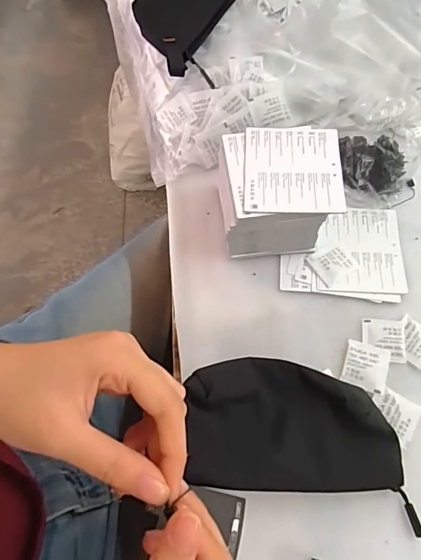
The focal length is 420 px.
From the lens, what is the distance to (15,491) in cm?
30.7

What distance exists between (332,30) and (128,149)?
0.86 metres

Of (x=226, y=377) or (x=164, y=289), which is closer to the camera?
(x=226, y=377)

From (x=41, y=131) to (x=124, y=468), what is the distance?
154.0cm

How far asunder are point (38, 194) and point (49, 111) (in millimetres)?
367

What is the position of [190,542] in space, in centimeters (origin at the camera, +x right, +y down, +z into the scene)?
(-0.8, 11.8, 20.0)

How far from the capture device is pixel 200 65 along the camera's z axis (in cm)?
46.8

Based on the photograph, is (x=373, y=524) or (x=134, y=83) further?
(x=134, y=83)

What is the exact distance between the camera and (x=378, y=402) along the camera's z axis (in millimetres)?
374

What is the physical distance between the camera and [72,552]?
356 millimetres

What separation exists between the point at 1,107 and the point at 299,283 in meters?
1.53

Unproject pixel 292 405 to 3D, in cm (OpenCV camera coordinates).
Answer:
(6.7, 10.0, 34.1)

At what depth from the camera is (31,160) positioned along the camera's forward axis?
146.1 cm

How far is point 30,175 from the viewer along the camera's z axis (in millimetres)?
1425

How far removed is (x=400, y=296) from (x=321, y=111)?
0.24 metres

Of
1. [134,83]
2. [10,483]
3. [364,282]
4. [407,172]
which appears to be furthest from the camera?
[134,83]

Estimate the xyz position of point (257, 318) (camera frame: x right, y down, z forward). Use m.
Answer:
(0.048, 0.036, 0.416)

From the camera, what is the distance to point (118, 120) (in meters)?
1.25

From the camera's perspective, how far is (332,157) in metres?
0.39

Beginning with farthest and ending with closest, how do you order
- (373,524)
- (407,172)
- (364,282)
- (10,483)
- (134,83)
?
(134,83) → (407,172) → (364,282) → (373,524) → (10,483)

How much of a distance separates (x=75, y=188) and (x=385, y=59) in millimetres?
1091

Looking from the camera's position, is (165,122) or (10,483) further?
(165,122)

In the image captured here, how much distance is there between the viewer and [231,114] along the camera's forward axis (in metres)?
0.46
